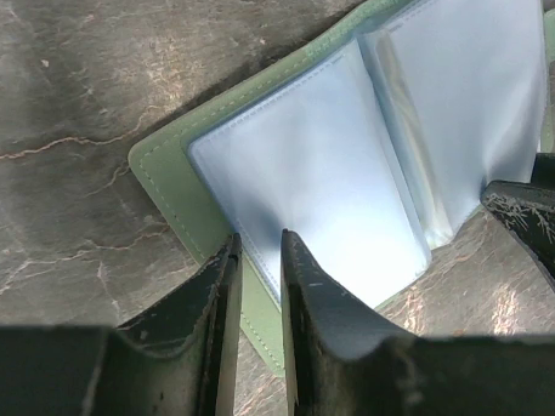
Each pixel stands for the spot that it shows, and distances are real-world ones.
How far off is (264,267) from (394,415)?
0.398 ft

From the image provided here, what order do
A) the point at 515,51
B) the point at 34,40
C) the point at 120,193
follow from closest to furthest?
1. the point at 34,40
2. the point at 120,193
3. the point at 515,51

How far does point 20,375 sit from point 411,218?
0.16 metres

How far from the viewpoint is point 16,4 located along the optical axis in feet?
0.34

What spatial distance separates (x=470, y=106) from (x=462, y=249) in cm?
7.2

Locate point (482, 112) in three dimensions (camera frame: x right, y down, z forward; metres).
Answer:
(0.075, -0.035, 0.174)

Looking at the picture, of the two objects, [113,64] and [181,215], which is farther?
[181,215]

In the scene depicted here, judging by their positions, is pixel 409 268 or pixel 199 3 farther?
pixel 409 268

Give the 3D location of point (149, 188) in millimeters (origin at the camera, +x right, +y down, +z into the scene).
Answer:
(-36, -6, 135)

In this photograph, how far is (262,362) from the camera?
18.0 cm

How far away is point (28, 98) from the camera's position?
11.2 cm

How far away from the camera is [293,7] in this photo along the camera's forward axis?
13.6 cm

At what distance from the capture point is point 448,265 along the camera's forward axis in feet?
0.70

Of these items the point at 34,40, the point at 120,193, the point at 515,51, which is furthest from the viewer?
the point at 515,51

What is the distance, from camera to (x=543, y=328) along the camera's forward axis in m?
0.28

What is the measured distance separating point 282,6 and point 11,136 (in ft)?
0.26

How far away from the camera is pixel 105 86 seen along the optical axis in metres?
0.12

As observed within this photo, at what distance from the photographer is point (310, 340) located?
0.07m

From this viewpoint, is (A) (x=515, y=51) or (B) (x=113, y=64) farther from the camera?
(A) (x=515, y=51)

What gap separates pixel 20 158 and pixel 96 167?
0.02 m

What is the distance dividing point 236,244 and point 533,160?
13.5cm

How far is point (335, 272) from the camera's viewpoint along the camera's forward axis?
167 mm

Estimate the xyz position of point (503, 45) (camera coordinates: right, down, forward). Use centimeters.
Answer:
(8.0, -5.8, 16.7)
